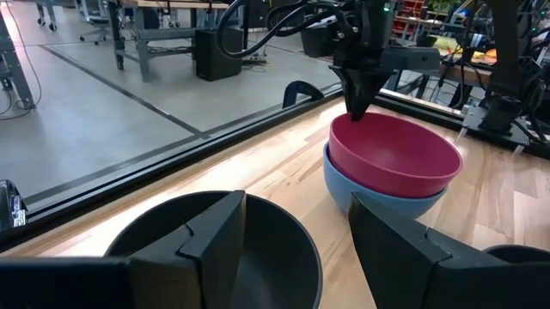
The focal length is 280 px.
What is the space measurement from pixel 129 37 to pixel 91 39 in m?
1.150

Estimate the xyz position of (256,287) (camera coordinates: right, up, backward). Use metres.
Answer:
(-0.018, -0.118, -0.252)

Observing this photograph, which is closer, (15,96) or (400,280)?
(400,280)

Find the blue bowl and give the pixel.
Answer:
(377,196)

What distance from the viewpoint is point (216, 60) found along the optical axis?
3.580 m

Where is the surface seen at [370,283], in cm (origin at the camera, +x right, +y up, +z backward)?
(3.0, -4.0, -8.8)

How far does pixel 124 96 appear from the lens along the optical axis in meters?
2.891

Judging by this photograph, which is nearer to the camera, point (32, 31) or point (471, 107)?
point (471, 107)

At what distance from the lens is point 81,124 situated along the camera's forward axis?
2275 millimetres

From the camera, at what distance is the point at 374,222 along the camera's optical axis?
8.4 centimetres

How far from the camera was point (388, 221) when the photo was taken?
0.078 metres

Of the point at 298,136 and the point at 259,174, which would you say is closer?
the point at 259,174

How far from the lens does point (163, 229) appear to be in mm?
237

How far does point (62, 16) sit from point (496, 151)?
6.389 m

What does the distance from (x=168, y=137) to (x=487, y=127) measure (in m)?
2.129

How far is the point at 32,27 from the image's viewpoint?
13.739ft

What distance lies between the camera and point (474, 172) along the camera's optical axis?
491 mm

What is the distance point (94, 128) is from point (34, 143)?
1.322ft
